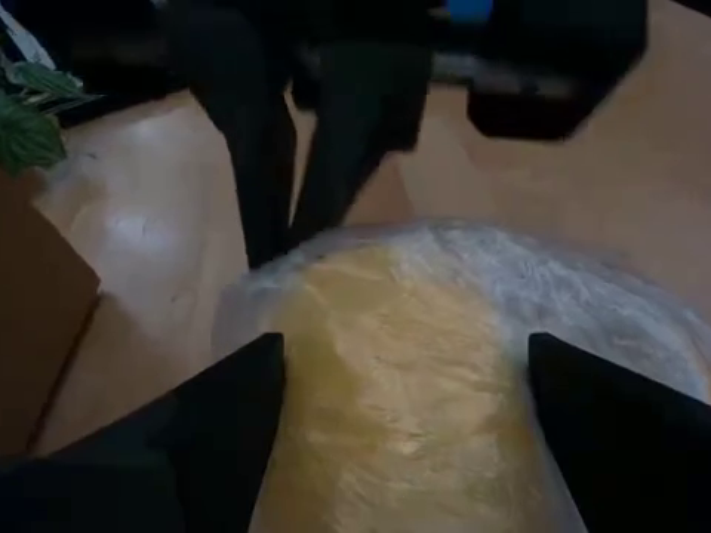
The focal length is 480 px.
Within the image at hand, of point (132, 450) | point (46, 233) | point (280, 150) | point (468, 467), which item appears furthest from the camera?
point (46, 233)

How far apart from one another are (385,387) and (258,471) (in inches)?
1.16

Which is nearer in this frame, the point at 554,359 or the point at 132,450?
the point at 132,450

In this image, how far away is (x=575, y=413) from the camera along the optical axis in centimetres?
8.5

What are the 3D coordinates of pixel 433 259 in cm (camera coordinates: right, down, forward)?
(1.8, -0.2, 11.4)

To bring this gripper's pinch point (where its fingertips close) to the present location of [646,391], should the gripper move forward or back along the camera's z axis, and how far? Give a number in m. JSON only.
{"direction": "back", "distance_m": 0.035}

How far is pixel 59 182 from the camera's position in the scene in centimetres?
34.4

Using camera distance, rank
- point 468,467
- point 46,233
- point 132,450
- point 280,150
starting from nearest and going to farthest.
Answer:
point 132,450 < point 468,467 < point 280,150 < point 46,233

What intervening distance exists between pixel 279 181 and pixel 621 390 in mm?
93

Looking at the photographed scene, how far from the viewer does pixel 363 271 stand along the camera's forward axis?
0.369ft

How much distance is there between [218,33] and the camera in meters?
0.116

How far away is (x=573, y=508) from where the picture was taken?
0.092m

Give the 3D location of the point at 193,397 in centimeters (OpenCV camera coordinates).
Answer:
(-2.5, 2.0, 7.2)

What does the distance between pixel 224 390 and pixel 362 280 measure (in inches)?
1.78

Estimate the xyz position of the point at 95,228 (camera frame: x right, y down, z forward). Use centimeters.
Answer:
(-15.8, -2.3, 29.1)

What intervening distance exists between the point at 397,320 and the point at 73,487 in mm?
75

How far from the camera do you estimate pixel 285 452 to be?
9.7 centimetres

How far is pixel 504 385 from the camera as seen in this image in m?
0.099

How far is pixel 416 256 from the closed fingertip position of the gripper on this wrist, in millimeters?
23

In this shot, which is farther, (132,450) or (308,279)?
(308,279)

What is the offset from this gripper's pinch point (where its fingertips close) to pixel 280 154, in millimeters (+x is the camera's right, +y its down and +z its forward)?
(-31, -50, 18)

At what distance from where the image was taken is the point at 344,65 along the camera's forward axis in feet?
0.432

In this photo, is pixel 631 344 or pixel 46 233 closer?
pixel 631 344

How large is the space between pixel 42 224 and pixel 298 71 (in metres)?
0.181

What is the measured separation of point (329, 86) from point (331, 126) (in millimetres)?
11

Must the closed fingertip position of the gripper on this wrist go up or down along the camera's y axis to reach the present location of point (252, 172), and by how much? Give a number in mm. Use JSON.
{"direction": "up", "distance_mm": 44}

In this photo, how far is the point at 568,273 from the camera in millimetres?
116
